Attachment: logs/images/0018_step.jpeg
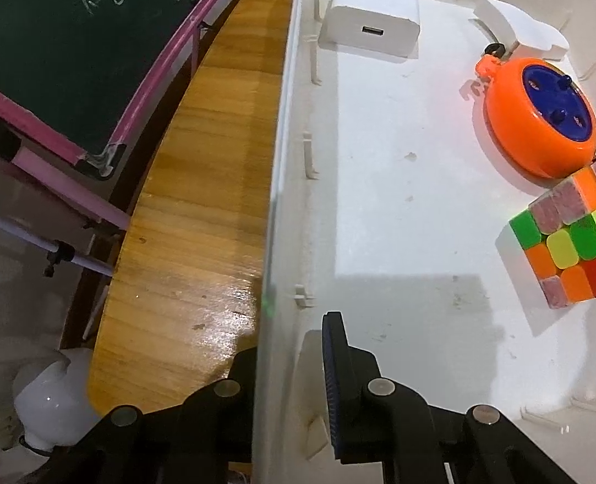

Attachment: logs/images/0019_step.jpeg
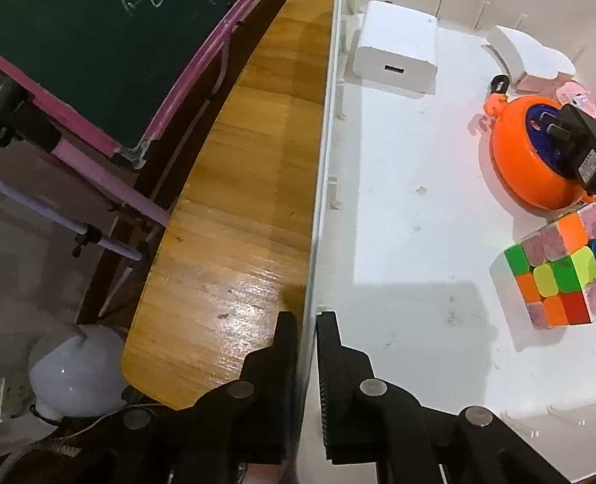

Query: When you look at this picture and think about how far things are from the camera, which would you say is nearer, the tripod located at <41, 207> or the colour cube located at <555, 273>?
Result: the colour cube
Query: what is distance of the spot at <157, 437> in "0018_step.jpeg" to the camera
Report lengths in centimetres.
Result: about 6.5 centimeters
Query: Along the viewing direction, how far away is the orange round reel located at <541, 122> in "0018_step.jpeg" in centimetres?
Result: about 13.0 centimeters
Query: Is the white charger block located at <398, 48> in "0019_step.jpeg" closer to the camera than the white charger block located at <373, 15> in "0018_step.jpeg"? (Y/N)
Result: N
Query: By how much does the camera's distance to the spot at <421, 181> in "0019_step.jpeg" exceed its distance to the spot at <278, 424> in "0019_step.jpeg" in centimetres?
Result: about 11.8 centimeters
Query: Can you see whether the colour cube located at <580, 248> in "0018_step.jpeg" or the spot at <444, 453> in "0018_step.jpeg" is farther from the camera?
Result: the colour cube located at <580, 248> in "0018_step.jpeg"
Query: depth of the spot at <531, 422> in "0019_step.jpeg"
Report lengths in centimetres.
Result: about 15.0 centimeters
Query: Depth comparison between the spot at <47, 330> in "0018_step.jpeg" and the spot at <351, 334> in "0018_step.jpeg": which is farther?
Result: the spot at <47, 330> in "0018_step.jpeg"
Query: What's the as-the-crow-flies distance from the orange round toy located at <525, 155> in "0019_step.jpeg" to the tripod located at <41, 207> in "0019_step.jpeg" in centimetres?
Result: about 46.8 centimeters
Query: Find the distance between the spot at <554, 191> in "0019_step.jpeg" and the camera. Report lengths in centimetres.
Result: about 15.2 centimeters
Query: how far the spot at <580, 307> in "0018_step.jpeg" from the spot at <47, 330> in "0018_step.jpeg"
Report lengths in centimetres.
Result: about 90.6 centimeters
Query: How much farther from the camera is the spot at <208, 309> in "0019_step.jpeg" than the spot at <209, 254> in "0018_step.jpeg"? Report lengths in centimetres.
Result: 2.6 centimeters
